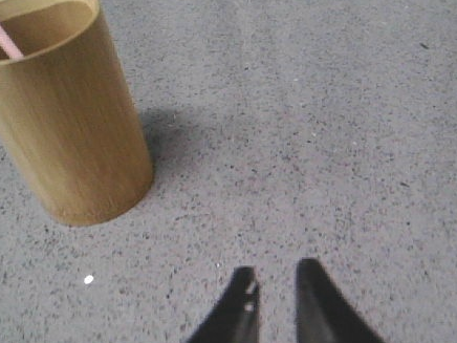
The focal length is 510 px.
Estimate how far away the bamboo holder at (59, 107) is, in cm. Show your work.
Physical size ≈ 7.6 cm
Edge pixels: (1, 139), (120, 71)
Size in pixels = √((120 − 1)² + (139 − 71)²) = 137 px
Distance from the camera = focal length × physical size ÷ size in pixels = 510 × 7.6 ÷ 137 = 28.3 cm
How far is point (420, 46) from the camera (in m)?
0.473
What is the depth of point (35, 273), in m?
0.319
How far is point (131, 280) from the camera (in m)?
0.310
